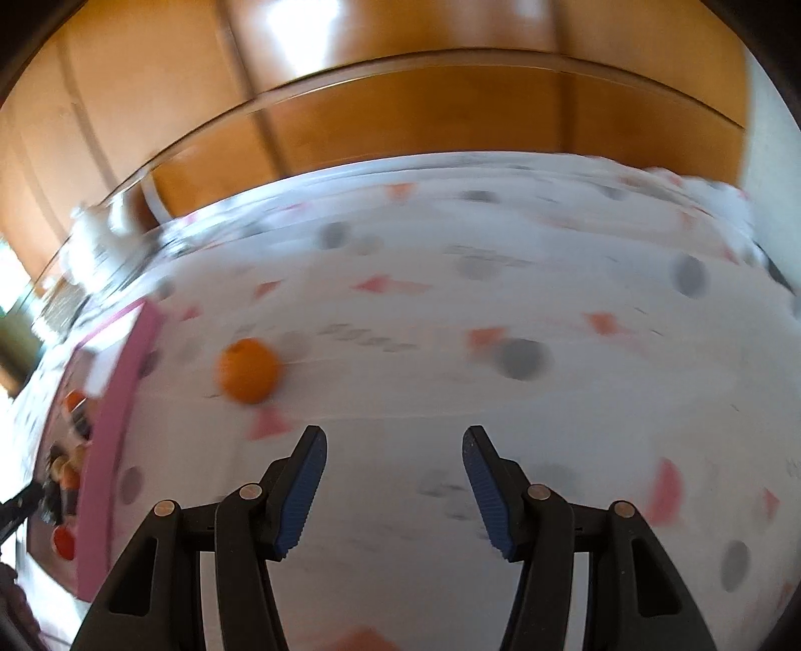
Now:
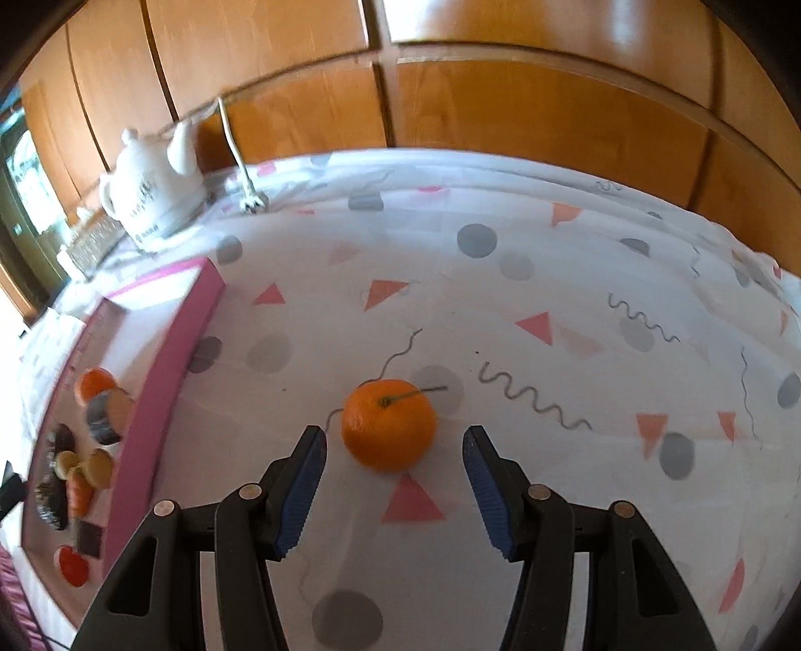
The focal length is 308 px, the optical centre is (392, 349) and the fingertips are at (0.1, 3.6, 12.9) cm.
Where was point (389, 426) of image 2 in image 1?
[241, 367]
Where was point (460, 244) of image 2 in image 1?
[319, 241]
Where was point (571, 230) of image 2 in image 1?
[416, 203]
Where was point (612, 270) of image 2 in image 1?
[456, 223]
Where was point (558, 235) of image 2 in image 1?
[406, 210]
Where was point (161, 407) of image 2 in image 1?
[122, 403]
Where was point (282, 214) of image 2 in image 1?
[197, 252]
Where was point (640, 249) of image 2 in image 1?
[483, 198]
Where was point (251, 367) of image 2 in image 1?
[179, 362]
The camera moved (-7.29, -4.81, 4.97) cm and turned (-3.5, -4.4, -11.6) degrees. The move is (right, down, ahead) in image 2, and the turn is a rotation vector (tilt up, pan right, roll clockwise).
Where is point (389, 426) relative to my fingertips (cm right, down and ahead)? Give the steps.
Match in image 1: (241, 367)
Lens distortion: too large to triangulate
Estimated depth: about 11.8 cm
Right of the camera = (x - centre x) * depth / focal length = (389 - 392) * 11.8 / 308 = -0.1 cm
Down from the camera = (y - centre y) * depth / focal length = (426 - 349) * 11.8 / 308 = 3.0 cm
From the fingertips = (right, down, depth) - fingertips = (-0.1, 3.0, 11.8) - (0.1, 3.6, 12.9) = (-0.2, -0.6, -1.1) cm
Between the fingers? yes
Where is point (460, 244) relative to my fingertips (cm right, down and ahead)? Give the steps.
Match in image 1: (319, 241)
Lens distortion: too large to triangulate
Estimated depth: about 21.8 cm
Right of the camera: about 5.1 cm
Down from the camera: about -7.9 cm
From the fingertips = (right, down, depth) - fingertips = (5.1, -7.9, 21.8) - (0.1, 3.6, 12.9) = (5.0, -11.5, 8.9) cm
Between the fingers? no
